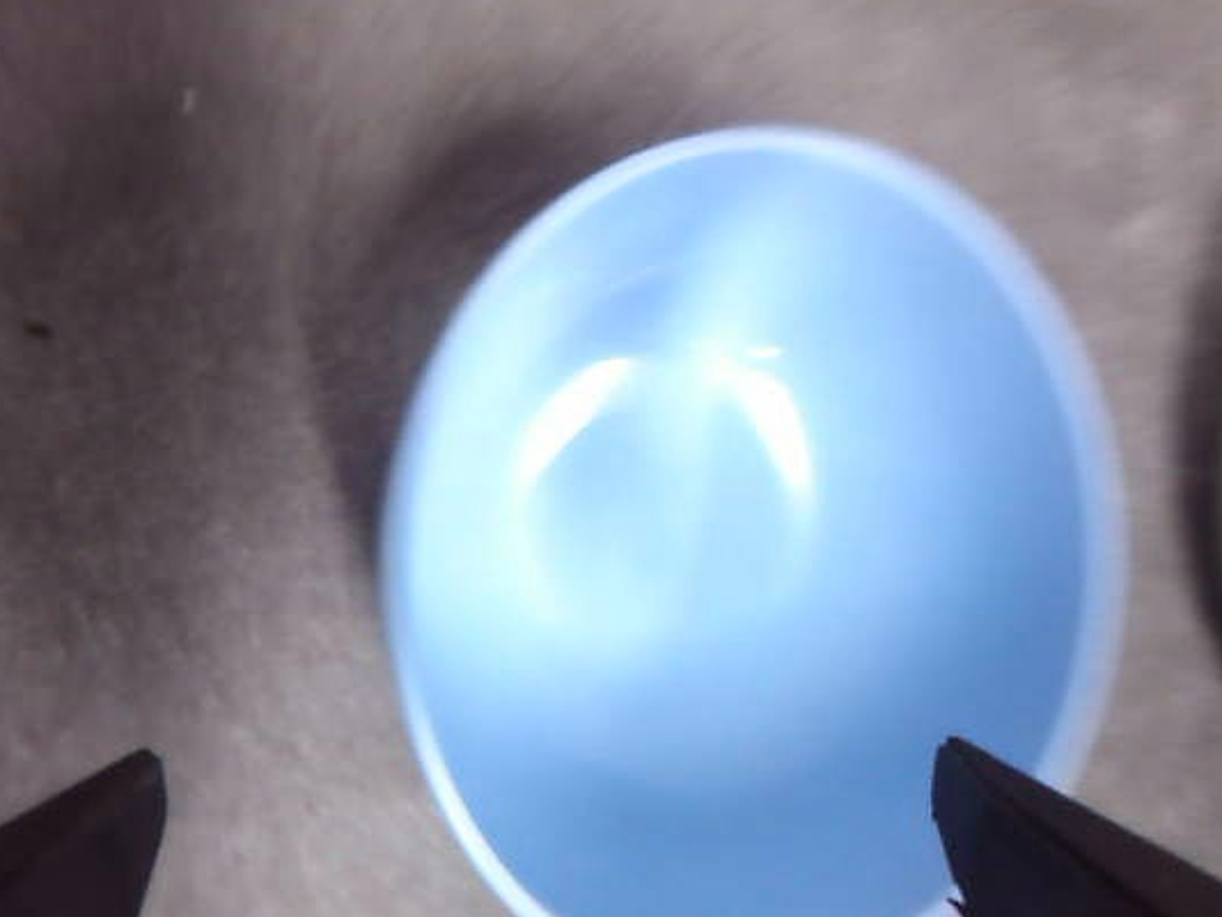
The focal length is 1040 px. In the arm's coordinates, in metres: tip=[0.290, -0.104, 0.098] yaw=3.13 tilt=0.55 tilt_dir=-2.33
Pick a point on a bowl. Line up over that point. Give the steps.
Bowl: pixel (753, 512)
Where the gripper would land: (395, 695)
Gap right in the image ≈ 0.077 m
Gap up in the image ≈ 0.036 m
Image right, in the arm's axes = (cos(yaw), sin(yaw)) = (cos(3.13), sin(3.13)) = (-1.000, 0.012)
Image up, in the arm's axes = (-sin(yaw), cos(yaw)) = (-0.012, -1.000)
Move = gap right · image right + gap up · image up = 0.077 · (-1.000, 0.012) + 0.036 · (-0.012, -1.000) = (-0.077, -0.035) m
New position = tip + move = (0.290, -0.104) + (-0.077, -0.035) = (0.213, -0.139) m
Length of the move = √((-0.077)² + (-0.035)²) = 0.085 m
Lined up to begin with (within 0.02 m)? 0.085 ≥ 0.02, so no
